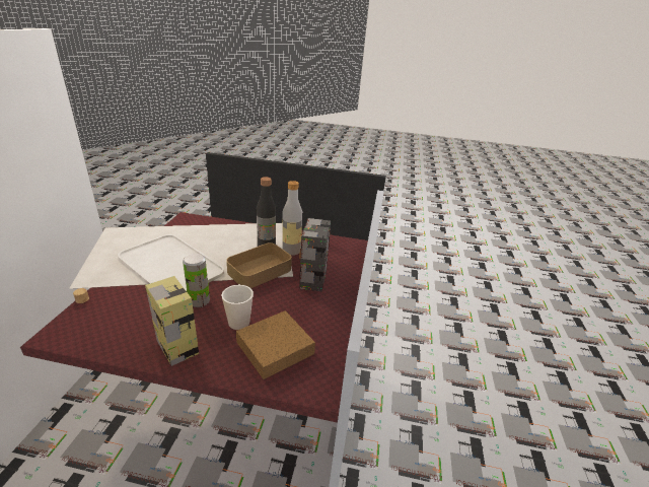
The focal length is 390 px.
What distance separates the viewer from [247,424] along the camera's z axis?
4.712 feet

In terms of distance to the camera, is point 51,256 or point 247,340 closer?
point 247,340

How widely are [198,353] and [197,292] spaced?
0.535 ft

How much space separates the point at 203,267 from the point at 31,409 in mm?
978

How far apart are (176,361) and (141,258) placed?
447 millimetres

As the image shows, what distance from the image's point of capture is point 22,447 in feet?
4.29

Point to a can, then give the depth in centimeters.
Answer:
(197, 279), 94.2 centimeters

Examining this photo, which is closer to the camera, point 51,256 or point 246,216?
point 51,256

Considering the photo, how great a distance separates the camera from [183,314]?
784 mm

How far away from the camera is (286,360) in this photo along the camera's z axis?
82.9 centimetres

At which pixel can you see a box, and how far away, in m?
(314, 254), 1.020 m

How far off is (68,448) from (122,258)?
0.73m

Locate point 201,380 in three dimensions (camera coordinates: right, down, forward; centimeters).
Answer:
(-25.2, 28.2, 79.8)

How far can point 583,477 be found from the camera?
1350 mm

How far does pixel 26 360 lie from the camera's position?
1.30 metres

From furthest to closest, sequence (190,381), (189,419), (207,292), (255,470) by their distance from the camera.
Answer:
(189,419) > (255,470) > (207,292) > (190,381)

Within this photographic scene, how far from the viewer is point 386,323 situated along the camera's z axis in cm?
196.2

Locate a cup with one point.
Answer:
[237,310]

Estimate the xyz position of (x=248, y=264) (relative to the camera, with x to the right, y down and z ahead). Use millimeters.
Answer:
(-226, 62, 1163)

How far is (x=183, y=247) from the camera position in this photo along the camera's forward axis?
1.22 meters
